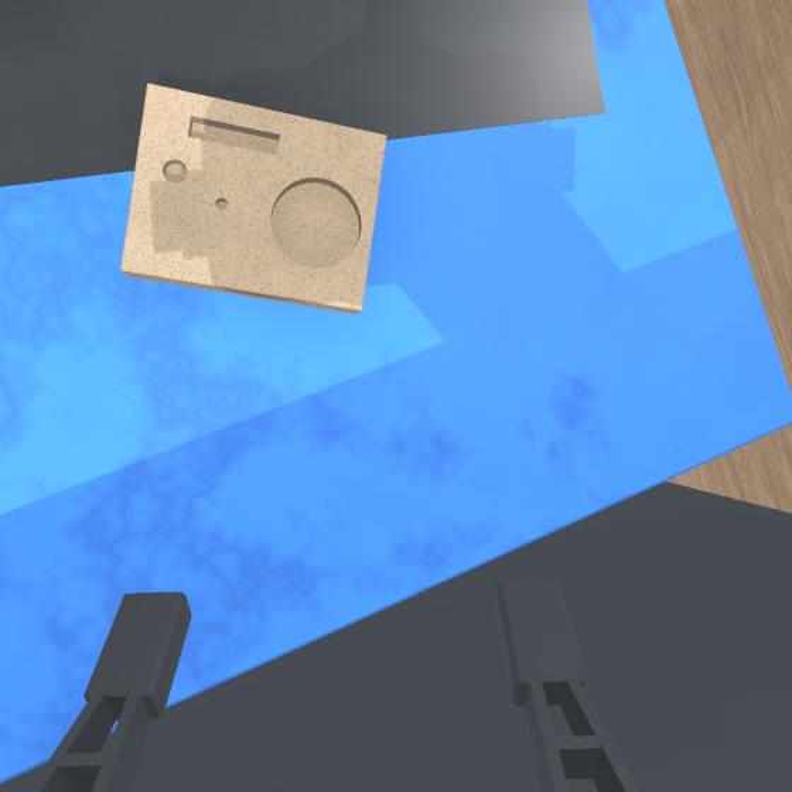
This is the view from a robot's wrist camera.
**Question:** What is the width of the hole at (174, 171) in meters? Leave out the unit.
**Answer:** 0.01

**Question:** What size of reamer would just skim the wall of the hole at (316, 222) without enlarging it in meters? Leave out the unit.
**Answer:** 0.04

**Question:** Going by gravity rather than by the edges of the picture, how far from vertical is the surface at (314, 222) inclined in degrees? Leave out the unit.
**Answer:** 90

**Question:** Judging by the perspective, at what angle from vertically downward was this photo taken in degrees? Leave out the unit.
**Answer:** 11

